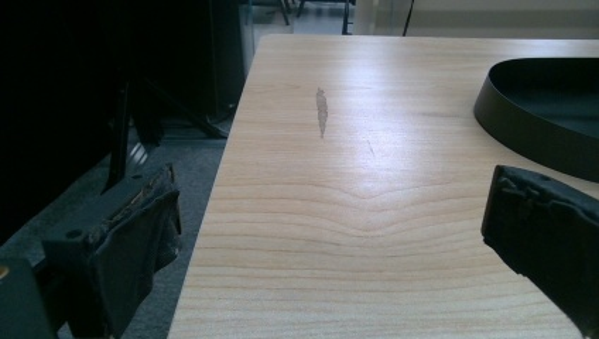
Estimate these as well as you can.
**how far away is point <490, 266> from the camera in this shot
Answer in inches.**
6.1

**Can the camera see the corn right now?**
No.

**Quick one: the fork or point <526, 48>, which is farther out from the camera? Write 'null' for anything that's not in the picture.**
null

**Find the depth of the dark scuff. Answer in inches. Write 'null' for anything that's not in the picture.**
10.8

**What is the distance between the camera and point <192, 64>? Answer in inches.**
41.9

